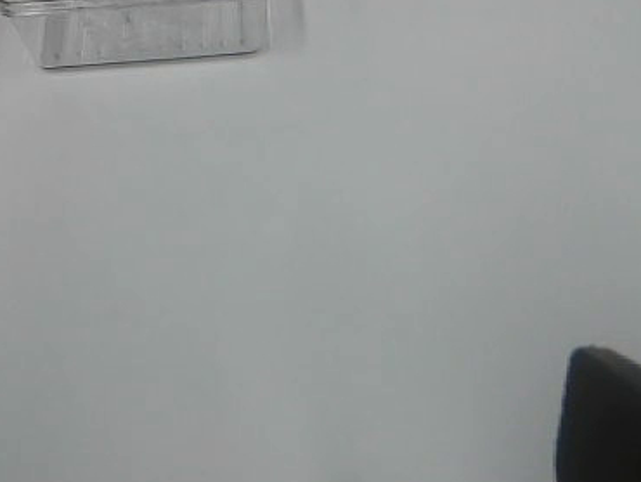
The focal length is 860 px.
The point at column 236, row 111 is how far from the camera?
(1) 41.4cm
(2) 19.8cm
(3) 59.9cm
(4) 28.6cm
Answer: (1)
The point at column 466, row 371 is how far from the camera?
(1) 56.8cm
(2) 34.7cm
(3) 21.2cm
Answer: (2)
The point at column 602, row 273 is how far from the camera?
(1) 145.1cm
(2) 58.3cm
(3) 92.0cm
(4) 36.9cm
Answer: (4)
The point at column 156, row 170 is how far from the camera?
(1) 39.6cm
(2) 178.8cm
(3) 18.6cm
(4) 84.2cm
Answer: (1)
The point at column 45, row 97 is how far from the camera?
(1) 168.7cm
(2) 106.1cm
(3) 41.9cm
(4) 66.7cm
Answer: (3)
